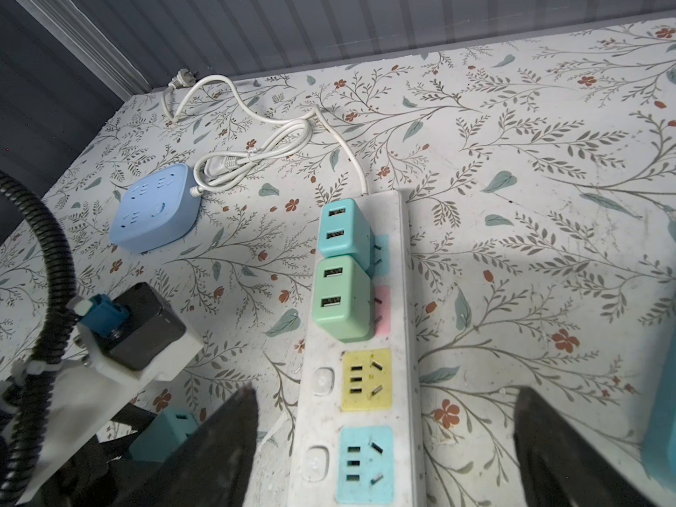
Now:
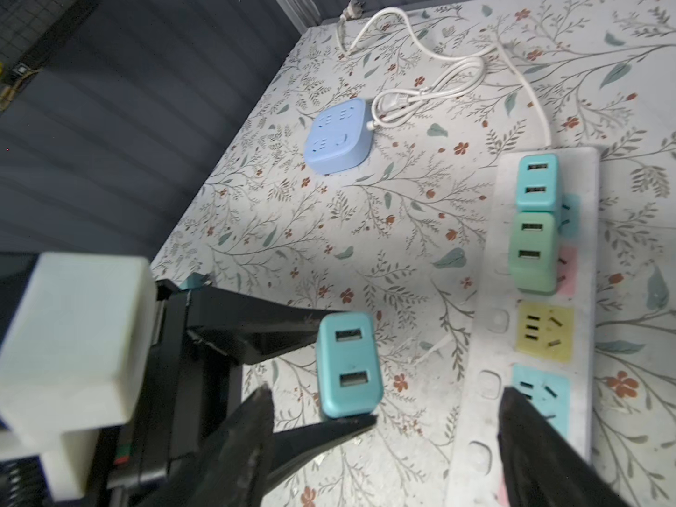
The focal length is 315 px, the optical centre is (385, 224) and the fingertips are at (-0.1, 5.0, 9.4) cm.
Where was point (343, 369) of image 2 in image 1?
out of view
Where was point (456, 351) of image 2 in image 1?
[292, 431]
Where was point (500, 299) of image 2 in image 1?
[324, 356]
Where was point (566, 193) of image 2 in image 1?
[377, 234]
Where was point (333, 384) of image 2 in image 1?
out of view
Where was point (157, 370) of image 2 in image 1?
out of view
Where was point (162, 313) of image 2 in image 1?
out of view
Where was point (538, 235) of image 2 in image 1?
[338, 279]
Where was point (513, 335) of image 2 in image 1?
[339, 394]
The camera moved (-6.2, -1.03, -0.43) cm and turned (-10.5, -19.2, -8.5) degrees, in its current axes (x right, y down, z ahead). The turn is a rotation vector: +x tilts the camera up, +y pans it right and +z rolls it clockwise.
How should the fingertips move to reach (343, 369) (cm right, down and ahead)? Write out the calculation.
Same point in image 1: out of view, so can't triangulate
Depth ~ 13.8 cm
Right of the camera ~ -1.8 cm
Down from the camera ~ 6.0 cm
From the fingertips = (right, down, depth) - fingertips = (-1.8, 6.0, 13.8) - (-0.1, 5.0, 9.4) = (-1.7, 1.0, 4.4) cm
Between the fingers? no
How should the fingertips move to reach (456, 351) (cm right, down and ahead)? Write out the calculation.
Same point in image 1: (292, 431)
Lens distortion: small
Corrected for the turn = (292, 431) rotated by (10.5, 19.2, 8.5) degrees = (382, 343)
Disparity in x = 382 - 456 = -74 px
Pixels from centre = 382 - 385 = -3 px
Depth = (focal length * move right - pixels from centre * move ahead) / disparity = (315 * (-6.2) - (-3) * (-0.43)) / (-74) = (-1953 - 1.29) / (-74) = -1954.29 / (-74) = 26.4 cm
Right of the camera ~ 6.0 cm
Down from the camera ~ 10.0 cm
From the fingertips = (right, down, depth) - fingertips = (6.0, 10.0, 26.4) - (-0.1, 5.0, 9.4) = (6.1, 5.0, 17.0) cm
Between the fingers? no
